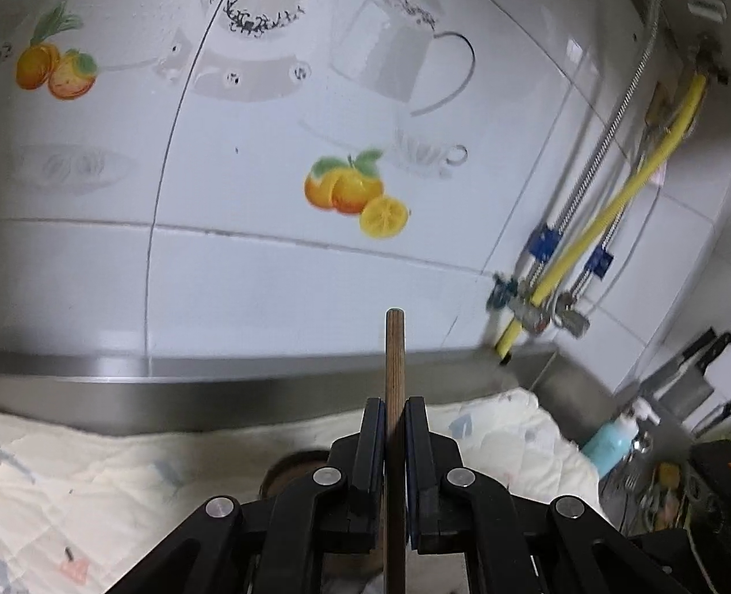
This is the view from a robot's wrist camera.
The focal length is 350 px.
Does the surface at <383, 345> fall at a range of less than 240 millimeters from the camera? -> No
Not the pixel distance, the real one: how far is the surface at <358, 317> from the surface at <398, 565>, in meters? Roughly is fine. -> Around 0.26 meters.
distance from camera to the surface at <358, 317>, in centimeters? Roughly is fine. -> Depth: 34 centimeters.
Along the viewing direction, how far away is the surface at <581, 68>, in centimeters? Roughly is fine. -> The camera is 28 centimeters from the surface at <581, 68>.
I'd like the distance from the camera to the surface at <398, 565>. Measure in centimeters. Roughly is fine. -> About 8 centimeters.
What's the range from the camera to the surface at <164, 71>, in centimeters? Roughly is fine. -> The surface at <164, 71> sits about 15 centimeters away.
